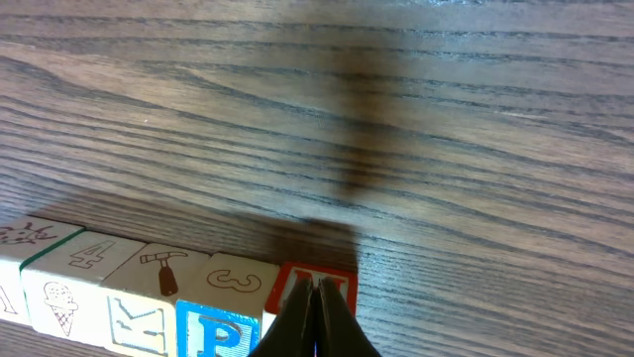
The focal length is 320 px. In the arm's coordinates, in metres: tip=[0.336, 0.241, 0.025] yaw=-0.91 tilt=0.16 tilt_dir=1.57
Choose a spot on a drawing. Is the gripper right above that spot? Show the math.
Drawing: at (57, 300)
Where the gripper would land: (324, 239)
Gap right in the image ≈ -0.093 m
Gap up in the image ≈ -0.016 m
Image right, in the arm's axes = (cos(yaw), sin(yaw)) = (cos(-0.91), sin(-0.91)) = (0.614, -0.790)
Image up, in the arm's axes = (-sin(yaw), cos(yaw)) = (0.790, 0.614)
Move = gap right × image right + gap up × image up = -0.093 × (0.614, -0.790) + (-0.016) × (0.790, 0.614) = (-0.070, 0.064) m
Target = tip + move = (0.336, 0.241) + (-0.070, 0.064) = (0.266, 0.305) m
Distance to move = √((-0.070)² + 0.064²) = 0.095 m
Lined up (within 0.02 m)? 0.095 ≥ 0.02, so no
